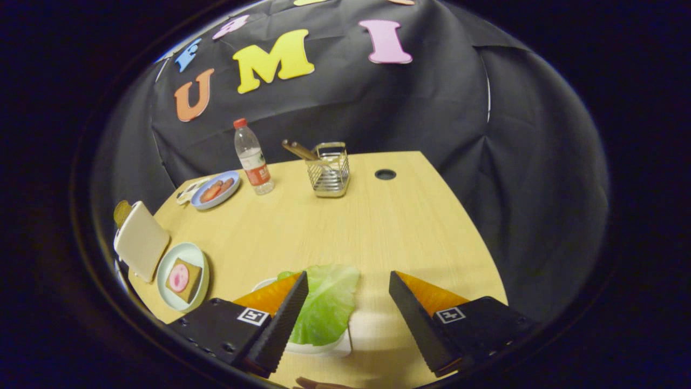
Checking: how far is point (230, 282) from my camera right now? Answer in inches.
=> 8.3 inches, roughly.
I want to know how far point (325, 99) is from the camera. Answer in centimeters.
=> Roughly 56.2 centimeters.
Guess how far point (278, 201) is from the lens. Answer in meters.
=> Point (278, 201) sits about 0.408 meters away.
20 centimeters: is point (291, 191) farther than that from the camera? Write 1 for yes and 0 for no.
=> 1
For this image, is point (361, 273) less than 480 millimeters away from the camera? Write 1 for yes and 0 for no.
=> 1
